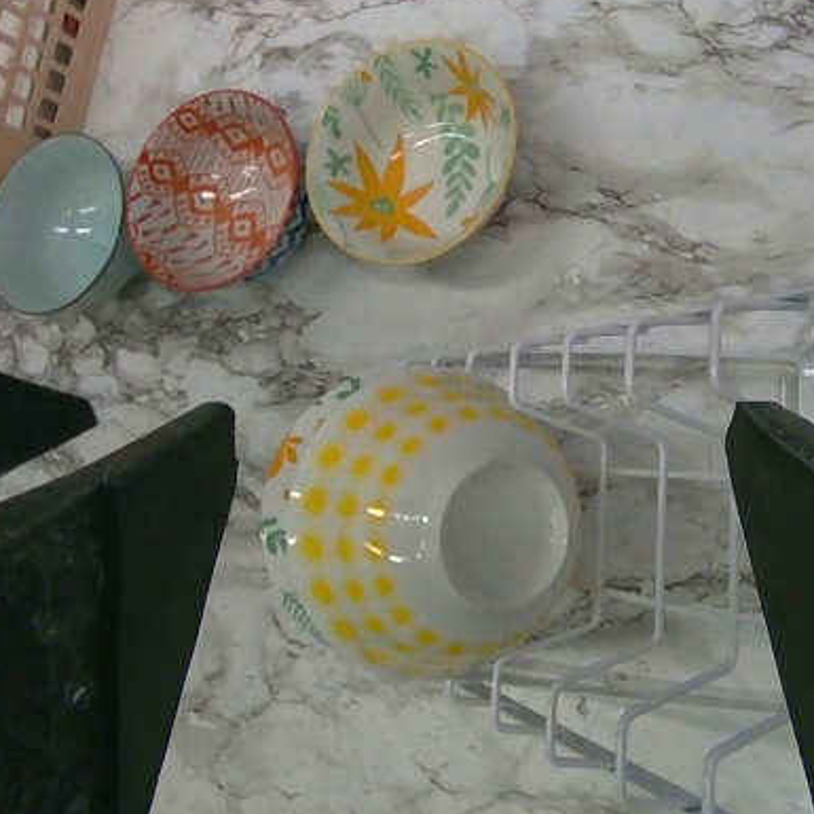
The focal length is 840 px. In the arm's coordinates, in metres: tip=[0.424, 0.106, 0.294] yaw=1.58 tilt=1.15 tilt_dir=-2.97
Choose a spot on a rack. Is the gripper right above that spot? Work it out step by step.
Rack: at (658, 430)
Going straight down, the gripper lands at: (697, 476)
Gap right in the image ≈ -0.018 m
Gap up in the image ≈ 0.023 m
Image right, in the arm's axes = (cos(yaw), sin(yaw)) = (cos(1.58), sin(1.58)) = (-0.009, 1.000)
Image up, in the arm's axes = (-sin(yaw), cos(yaw)) = (-1.000, -0.009)
Move = gap right × image right + gap up × image up = -0.018 × (-0.009, 1.000) + 0.023 × (-1.000, -0.009) = (-0.023, -0.018) m
Target = tip + move = (0.424, 0.106) + (-0.023, -0.018) = (0.401, 0.088) m
Distance to move = √((-0.023)² + (-0.018)²) = 0.029 m
Lined up (within 0.02 m)? 0.029 ≥ 0.02, so no
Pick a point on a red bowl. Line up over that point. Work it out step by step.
Red bowl: at (212, 191)
Going straight down, the gripper lands at: (697, 476)
Gap right in the image ≈ -0.281 m
Gap up in the image ≈ 0.179 m
Image right, in the arm's axes = (cos(yaw), sin(yaw)) = (cos(1.58), sin(1.58)) = (-0.009, 1.000)
Image up, in the arm's axes = (-sin(yaw), cos(yaw)) = (-1.000, -0.009)
Move = gap right × image right + gap up × image up = -0.281 × (-0.009, 1.000) + 0.179 × (-1.000, -0.009) = (-0.176, -0.283) m
Target = tip + move = (0.424, 0.106) + (-0.176, -0.283) = (0.248, -0.177) m
Distance to move = √((-0.176)² + (-0.283)²) = 0.333 m
Lined up to begin with (within 0.02 m)? 0.333 ≥ 0.02, so no
